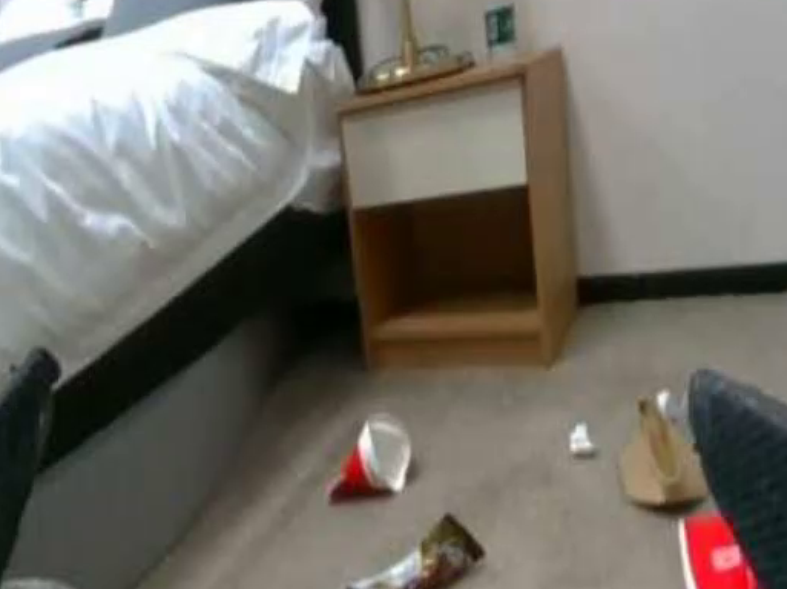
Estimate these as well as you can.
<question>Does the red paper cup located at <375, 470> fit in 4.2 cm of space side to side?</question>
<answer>no</answer>
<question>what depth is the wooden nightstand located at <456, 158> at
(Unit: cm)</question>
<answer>137.7</answer>
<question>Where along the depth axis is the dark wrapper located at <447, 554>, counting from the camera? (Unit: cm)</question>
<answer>94.6</answer>
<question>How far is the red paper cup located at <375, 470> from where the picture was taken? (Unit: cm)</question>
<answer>115.8</answer>
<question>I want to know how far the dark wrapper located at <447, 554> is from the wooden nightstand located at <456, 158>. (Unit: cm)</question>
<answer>65.1</answer>
